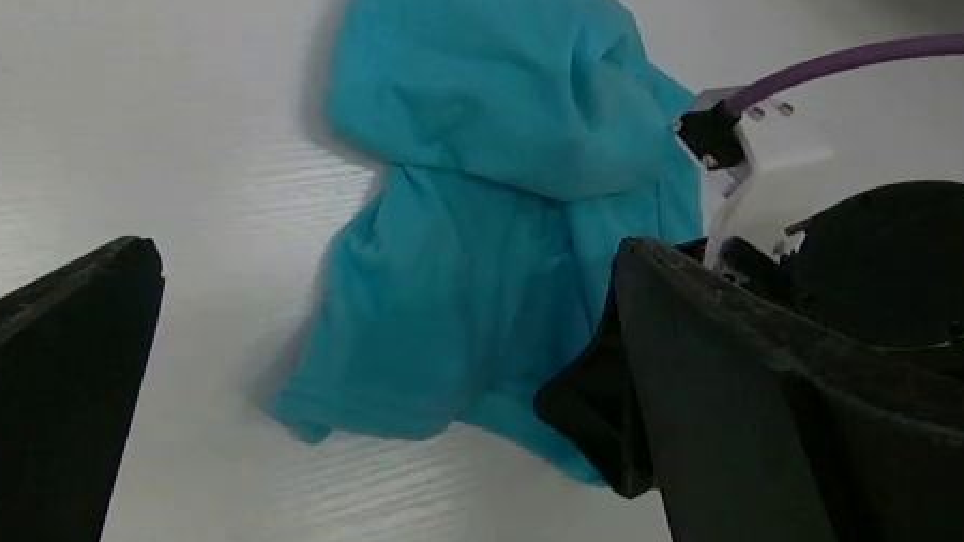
Question: quick check: the turquoise cloth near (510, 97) left or right of the tool tip
a) right
b) left
Answer: a

Question: Distance of the turquoise cloth from the lens?
a) 76.1 centimeters
b) 39.6 centimeters
c) 146.4 centimeters
d) 281.7 centimeters
Answer: b

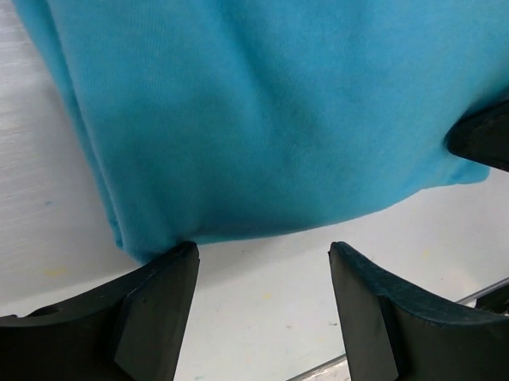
Question: Distance of the turquoise cloth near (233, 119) from the lens?
a) 16.7 centimeters
b) 10.1 centimeters
c) 6.1 centimeters
d) 27.8 centimeters
Answer: b

